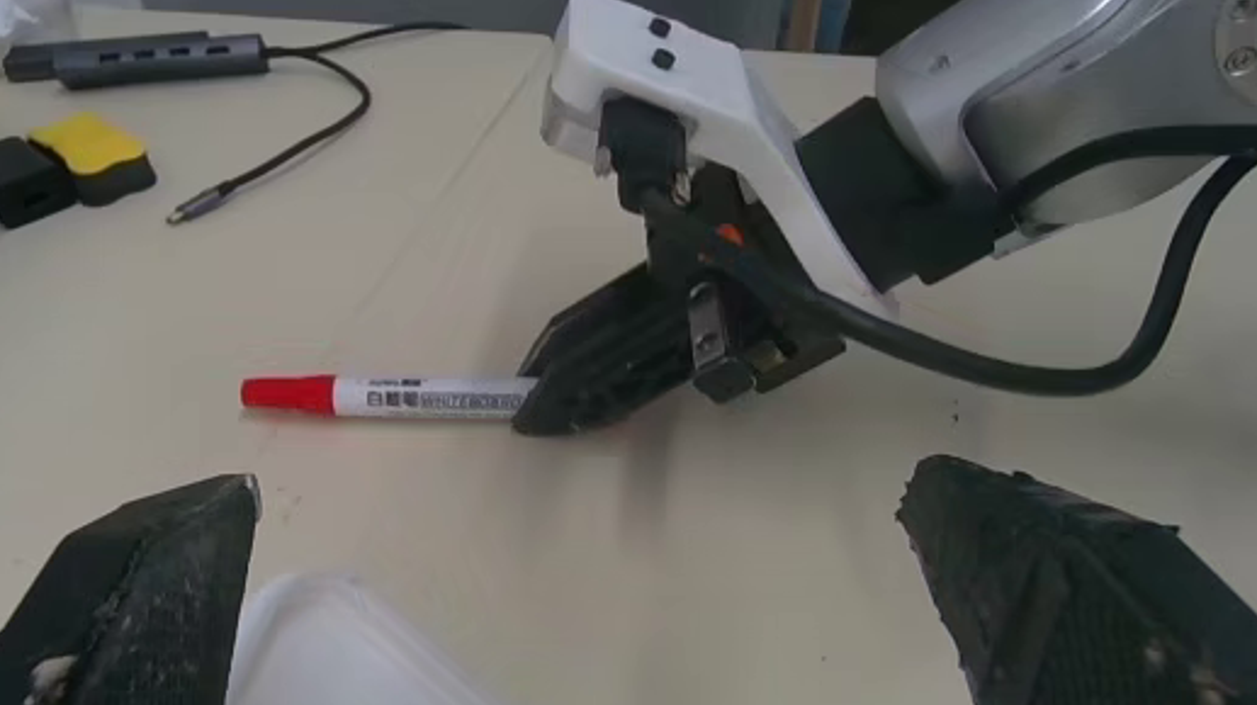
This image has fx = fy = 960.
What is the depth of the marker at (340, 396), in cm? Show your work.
Physical span: about 9.4 cm
Edge pixels: (241, 395), (523, 398)
Span in the image = sqrt((523 - 241)^2 + (398 - 395)^2) = 282 px
Distance = focal length * physical span / span in the image = 960 * 9.4 / 282 = 32.0 cm
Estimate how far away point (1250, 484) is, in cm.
28.2
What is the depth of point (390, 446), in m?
0.308
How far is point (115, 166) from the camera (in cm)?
42.7
